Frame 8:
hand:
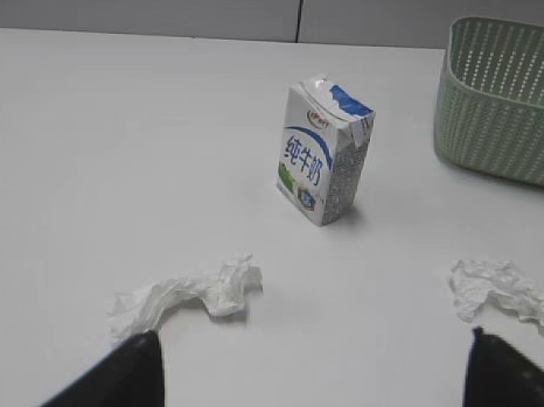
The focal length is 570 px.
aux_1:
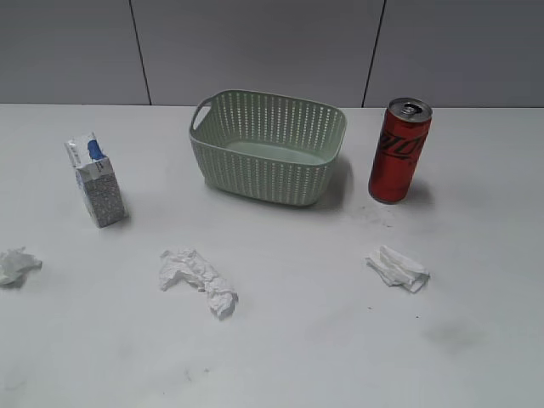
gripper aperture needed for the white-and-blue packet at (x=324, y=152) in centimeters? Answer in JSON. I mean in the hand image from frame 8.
{"answer_cm": 6.9}

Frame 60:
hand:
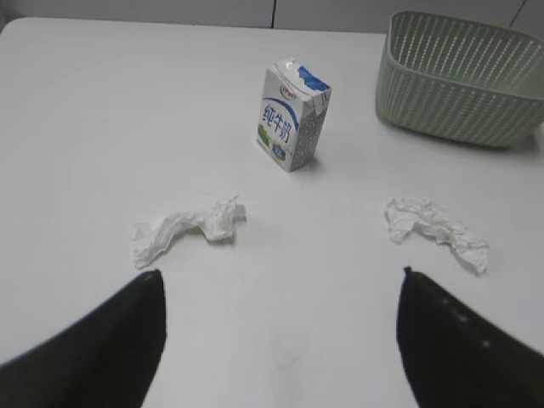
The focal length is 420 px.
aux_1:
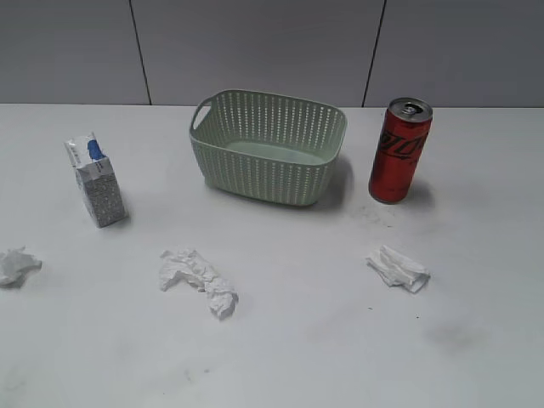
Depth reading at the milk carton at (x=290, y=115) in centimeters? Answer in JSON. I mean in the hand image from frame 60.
{"answer_cm": 41.2}

